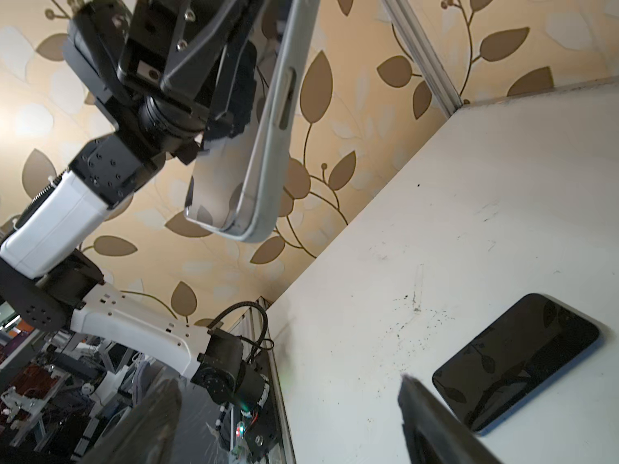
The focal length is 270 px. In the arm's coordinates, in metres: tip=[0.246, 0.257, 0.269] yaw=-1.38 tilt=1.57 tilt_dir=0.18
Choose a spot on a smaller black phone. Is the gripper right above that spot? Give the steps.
Smaller black phone: pixel (514, 360)
Where the gripper would land: below the image
Gap right in the image ≈ 0.076 m
Gap up in the image ≈ 0.134 m
Image right, in the arm's axes = (cos(yaw), sin(yaw)) = (cos(-1.38), sin(-1.38)) = (0.190, -0.982)
Image up, in the arm's axes = (-sin(yaw), cos(yaw)) = (0.982, 0.190)
Move = gap right × image right + gap up × image up = 0.076 × (0.190, -0.982) + 0.134 × (0.982, 0.190) = (0.146, -0.049) m
Target = tip + move = (0.246, 0.257) + (0.146, -0.049) = (0.392, 0.208) m
Length of the move = √(0.146² + (-0.049)²) = 0.154 m
Lined up (within 0.02 m)? 0.154 ≥ 0.02, so no
